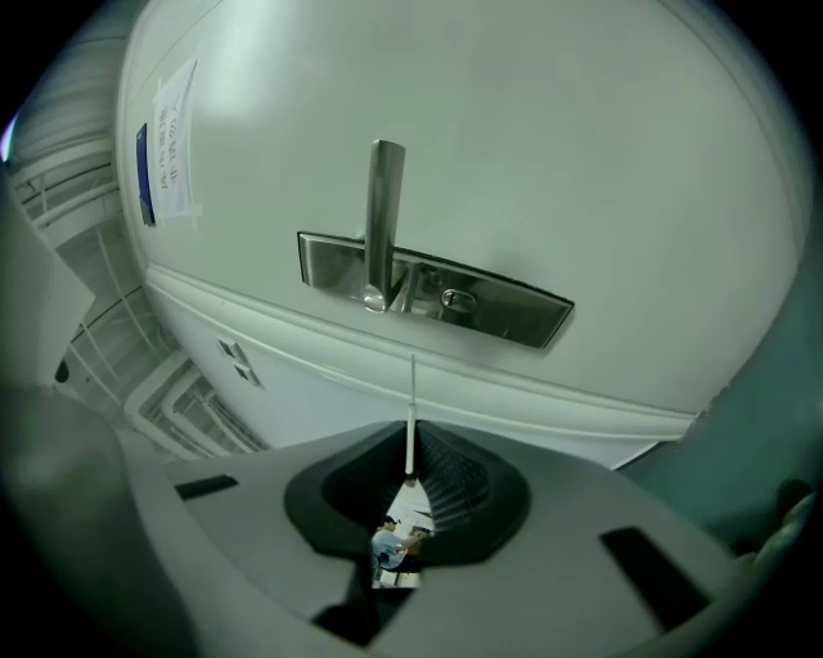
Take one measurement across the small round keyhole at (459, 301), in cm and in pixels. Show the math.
True span ~ 3.9 cm
Edge pixels: (441, 295), (476, 307)
Apparent span = sqrt((476 - 441)**2 + (307 - 295)**2) = 37 px
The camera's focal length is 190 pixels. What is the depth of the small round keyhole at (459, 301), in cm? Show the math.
Distance from the camera = focal length * true span / apparent span = 190 * 3.9 / 37 = 20.0 cm
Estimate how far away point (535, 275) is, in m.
0.17
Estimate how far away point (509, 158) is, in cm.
11.8
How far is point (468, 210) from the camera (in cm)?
15.1
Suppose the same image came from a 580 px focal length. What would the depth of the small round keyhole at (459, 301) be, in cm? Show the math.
Distance from the camera = focal length * true span / apparent span = 580 * 3.9 / 37 = 61.1 cm
